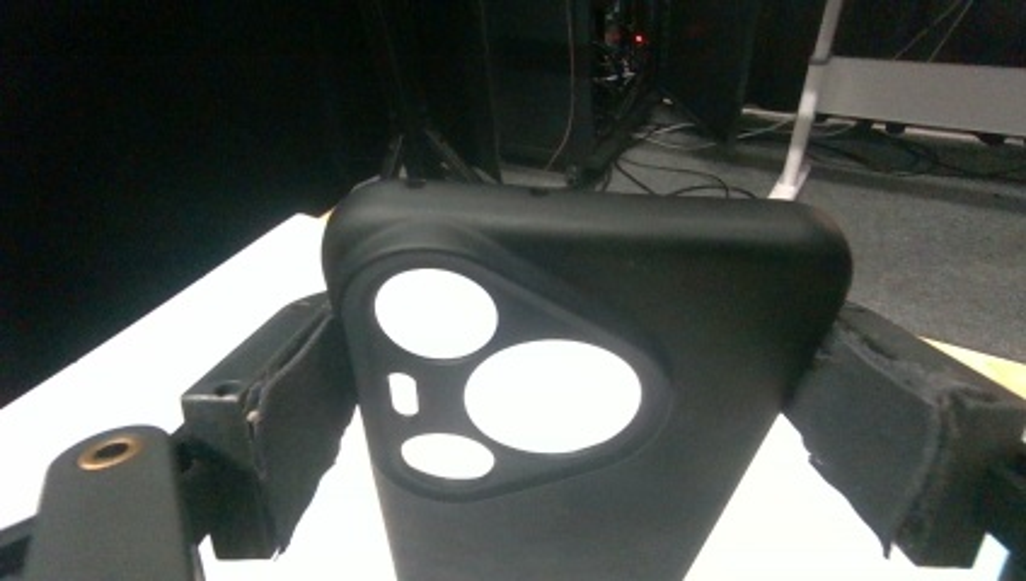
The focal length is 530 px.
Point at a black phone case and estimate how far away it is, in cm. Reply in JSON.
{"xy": [695, 284], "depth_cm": 7.4}
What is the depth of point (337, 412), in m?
0.087
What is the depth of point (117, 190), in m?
1.014
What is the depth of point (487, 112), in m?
1.482
